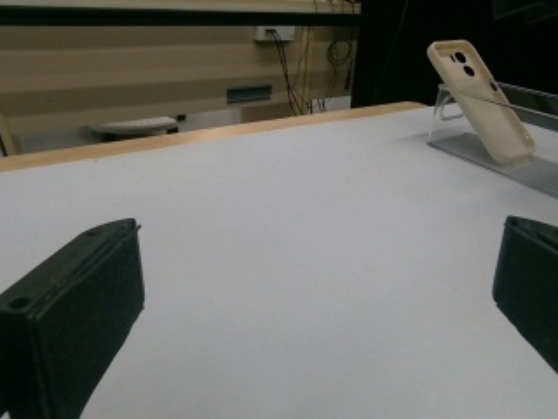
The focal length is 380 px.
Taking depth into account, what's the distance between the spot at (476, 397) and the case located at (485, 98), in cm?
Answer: About 36 cm.
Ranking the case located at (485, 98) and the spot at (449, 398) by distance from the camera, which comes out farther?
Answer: The case located at (485, 98), by depth.
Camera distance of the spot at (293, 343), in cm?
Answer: Its depth is about 20 cm.
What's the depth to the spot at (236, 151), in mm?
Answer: 430 mm, roughly.
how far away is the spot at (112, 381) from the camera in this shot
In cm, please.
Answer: Roughly 17 cm from the viewpoint.
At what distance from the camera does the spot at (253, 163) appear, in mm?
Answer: Estimated at 400 mm.
